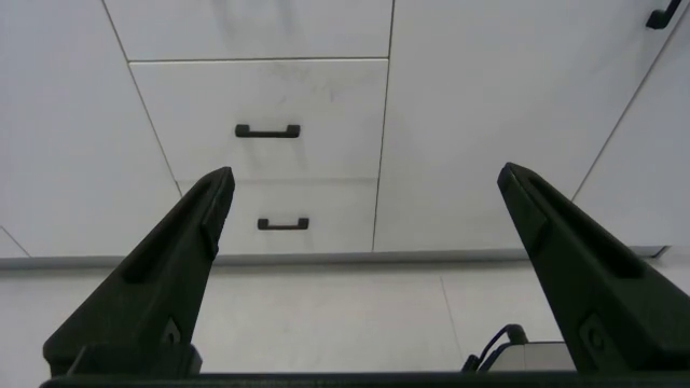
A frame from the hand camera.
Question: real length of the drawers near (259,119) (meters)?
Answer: 0.361 m

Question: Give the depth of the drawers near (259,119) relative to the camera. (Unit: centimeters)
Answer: 55.9 cm

